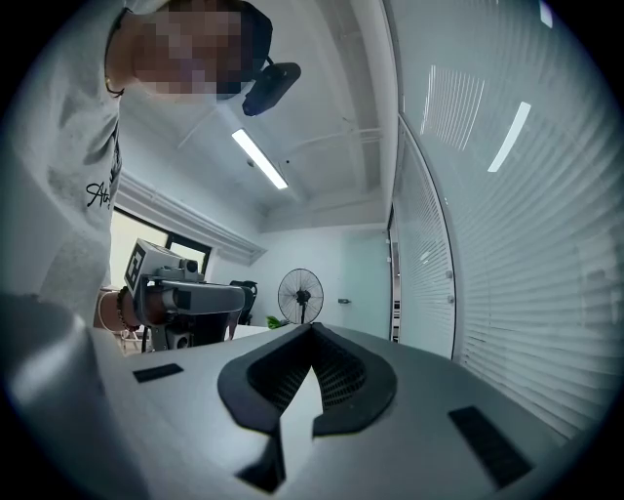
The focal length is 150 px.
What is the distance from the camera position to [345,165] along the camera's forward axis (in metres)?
2.525

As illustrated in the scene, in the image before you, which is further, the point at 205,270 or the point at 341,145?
the point at 205,270

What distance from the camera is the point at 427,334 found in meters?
0.654

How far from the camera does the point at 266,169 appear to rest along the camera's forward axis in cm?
201.5

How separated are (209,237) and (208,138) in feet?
6.027

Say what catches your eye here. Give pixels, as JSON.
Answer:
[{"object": "standing fan", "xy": [300, 292]}]

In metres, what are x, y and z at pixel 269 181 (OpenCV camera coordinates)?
(-0.973, -1.480, 2.886)

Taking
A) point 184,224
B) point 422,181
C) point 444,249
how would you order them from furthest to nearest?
point 184,224 > point 422,181 > point 444,249

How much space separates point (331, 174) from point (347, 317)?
2718mm

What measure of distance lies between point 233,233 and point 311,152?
6.842 feet

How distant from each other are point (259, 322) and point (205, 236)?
2084 millimetres

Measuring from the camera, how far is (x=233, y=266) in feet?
9.986

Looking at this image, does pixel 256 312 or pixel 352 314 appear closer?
pixel 352 314

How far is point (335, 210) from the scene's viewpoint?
10.032 ft

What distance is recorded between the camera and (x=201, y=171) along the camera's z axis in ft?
7.087

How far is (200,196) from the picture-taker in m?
2.214

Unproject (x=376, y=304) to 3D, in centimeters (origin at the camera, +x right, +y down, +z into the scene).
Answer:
(101.3, 88.1, 224.6)

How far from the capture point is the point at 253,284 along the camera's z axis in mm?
1763
